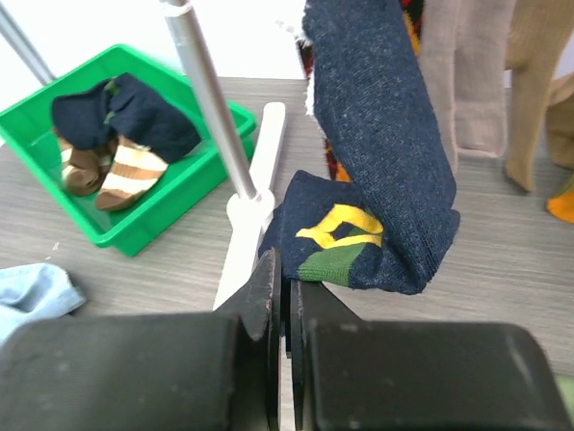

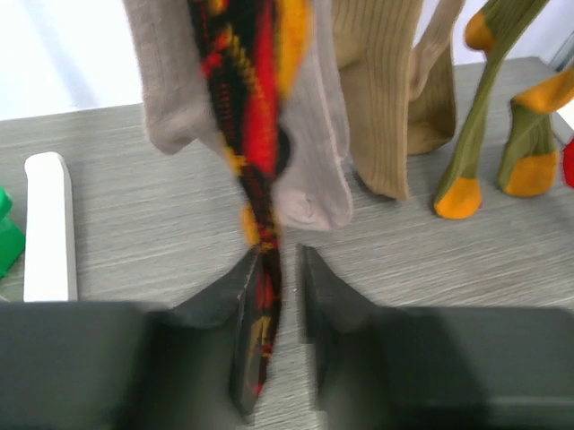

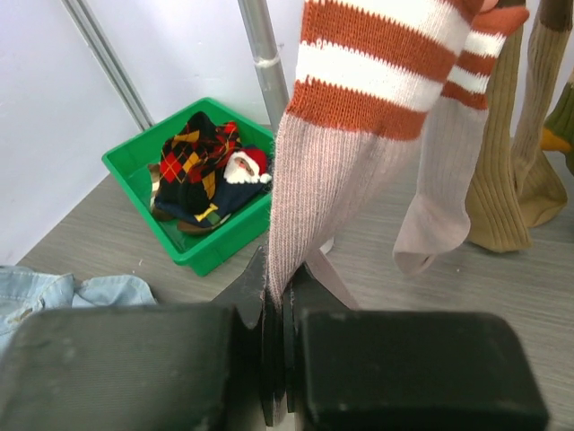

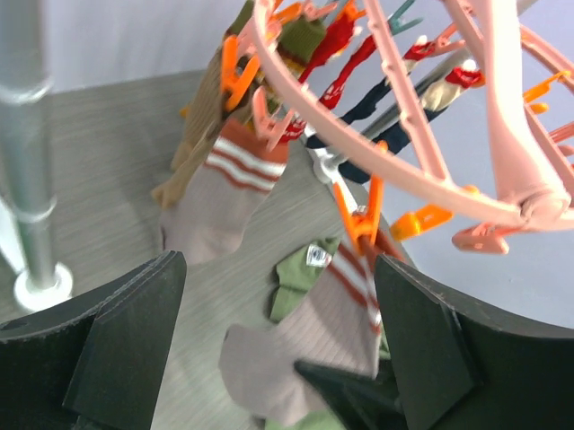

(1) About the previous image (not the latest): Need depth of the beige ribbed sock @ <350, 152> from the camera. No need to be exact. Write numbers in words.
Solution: ten centimetres
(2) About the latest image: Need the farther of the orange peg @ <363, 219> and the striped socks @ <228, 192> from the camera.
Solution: the striped socks
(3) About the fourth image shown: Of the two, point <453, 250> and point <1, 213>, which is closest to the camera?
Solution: point <1, 213>
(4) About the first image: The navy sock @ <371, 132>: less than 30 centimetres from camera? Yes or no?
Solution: yes
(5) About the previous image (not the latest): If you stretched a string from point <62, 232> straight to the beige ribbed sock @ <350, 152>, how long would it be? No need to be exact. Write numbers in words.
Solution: sixty-eight centimetres
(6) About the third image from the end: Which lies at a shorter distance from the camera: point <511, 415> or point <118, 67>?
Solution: point <511, 415>
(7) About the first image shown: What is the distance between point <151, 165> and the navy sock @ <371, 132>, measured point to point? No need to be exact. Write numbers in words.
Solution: forty-eight centimetres
